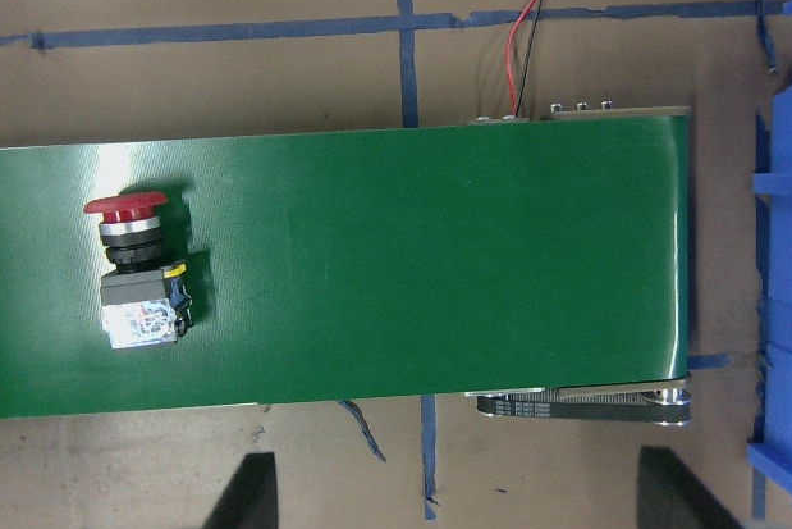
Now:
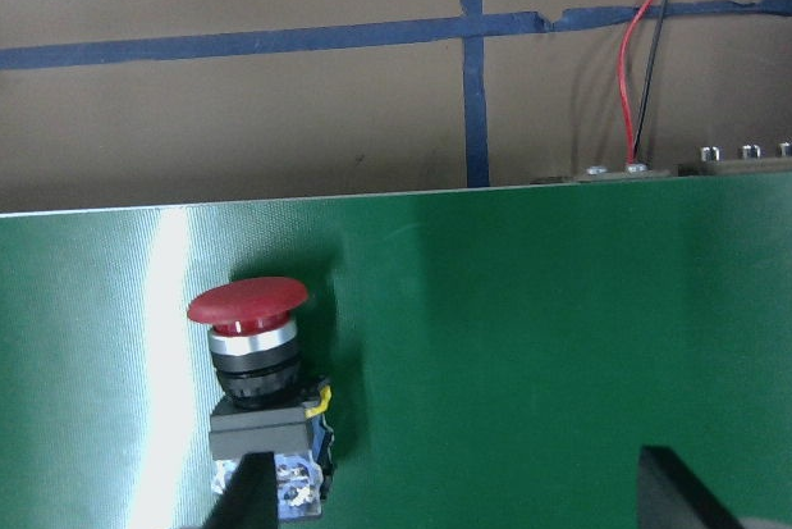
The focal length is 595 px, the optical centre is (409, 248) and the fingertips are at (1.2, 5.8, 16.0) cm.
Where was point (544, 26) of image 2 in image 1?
[456, 23]
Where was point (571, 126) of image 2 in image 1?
[476, 93]
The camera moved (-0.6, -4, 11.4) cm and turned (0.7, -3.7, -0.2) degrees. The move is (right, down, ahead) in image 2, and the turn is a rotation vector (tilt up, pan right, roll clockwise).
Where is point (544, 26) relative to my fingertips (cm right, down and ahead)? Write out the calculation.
In image 1: (456, 23)
Lens distortion: small
Without the rotation = (456, 23) rotated by (-0.7, 3.7, 0.2) degrees = (495, 30)
Disparity in x = 495 - 544 = -49 px
Pixels from centre = 495 - 409 = 86 px
Depth = (focal length * move right - pixels from centre * move ahead) / disparity = (595 * (-0.6) - 86 * 11.4) / (-49) = (-357 - 980.4) / (-49) = -1337.4 / (-49) = 27.3 cm
Right of the camera = (x - centre x) * depth / focal length = (544 - 409) * 27.3 / 595 = 6.2 cm
Down from the camera = (y - centre y) * depth / focal length = (26 - 248) * 27.3 / 595 = -10.2 cm
From the fingertips = (right, down, depth) - fingertips = (6.2, -10.2, 27.3) - (1.2, 5.8, 16.0) = (5.0, -16.0, 11.3) cm
Is that point where the fingertips would close? no
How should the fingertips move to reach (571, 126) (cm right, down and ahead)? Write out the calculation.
In image 1: (476, 93)
Lens distortion: small
Without the rotation = (476, 93) rotated by (-0.7, 3.7, 0.2) degrees = (516, 100)
Disparity in x = 516 - 571 = -55 px
Pixels from centre = 516 - 409 = 107 px
Depth = (focal length * move right - pixels from centre * move ahead) / disparity = (595 * (-0.6) - 107 * 11.4) / (-55) = (-357 - 1219.8) / (-55) = -1576.8 / (-55) = 28.7 cm
Right of the camera = (x - centre x) * depth / focal length = (571 - 409) * 28.7 / 595 = 7.8 cm
Down from the camera = (y - centre y) * depth / focal length = (126 - 248) * 28.7 / 595 = -5.9 cm
From the fingertips = (right, down, depth) - fingertips = (7.8, -5.9, 28.7) - (1.2, 5.8, 16.0) = (6.6, -11.7, 12.7) cm
Is that point where the fingertips would close? no
